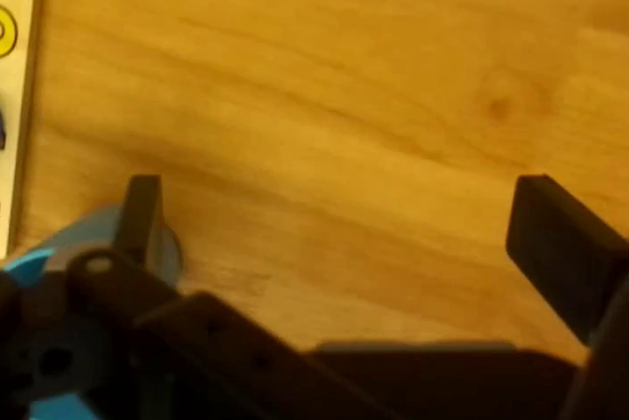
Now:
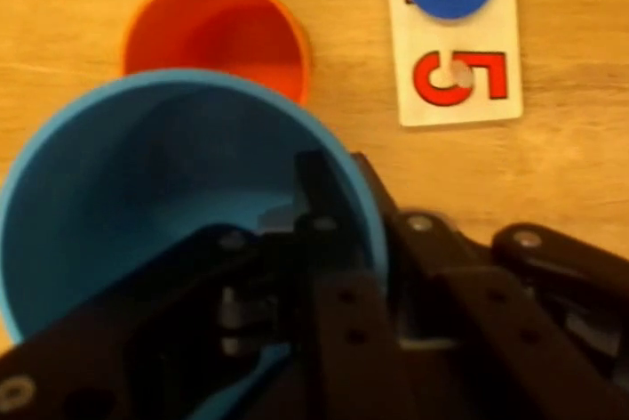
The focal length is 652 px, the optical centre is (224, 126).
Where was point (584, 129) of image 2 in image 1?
hidden
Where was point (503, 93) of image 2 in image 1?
out of view
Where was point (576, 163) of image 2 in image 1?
hidden
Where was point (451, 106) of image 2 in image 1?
out of view
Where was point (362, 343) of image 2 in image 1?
on the gripper
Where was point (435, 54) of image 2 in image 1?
out of view
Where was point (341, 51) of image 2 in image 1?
out of view
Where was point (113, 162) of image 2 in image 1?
out of view
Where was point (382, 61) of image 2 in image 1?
out of view
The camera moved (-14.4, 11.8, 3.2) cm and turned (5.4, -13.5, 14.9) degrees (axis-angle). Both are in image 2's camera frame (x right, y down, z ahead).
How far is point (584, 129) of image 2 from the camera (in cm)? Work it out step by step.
In image 1: hidden, so can't triangulate
Depth by eye ≈ 30.2 cm
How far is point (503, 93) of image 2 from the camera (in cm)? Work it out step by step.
In image 1: out of view, so can't triangulate
Depth by eye ≈ 30.0 cm
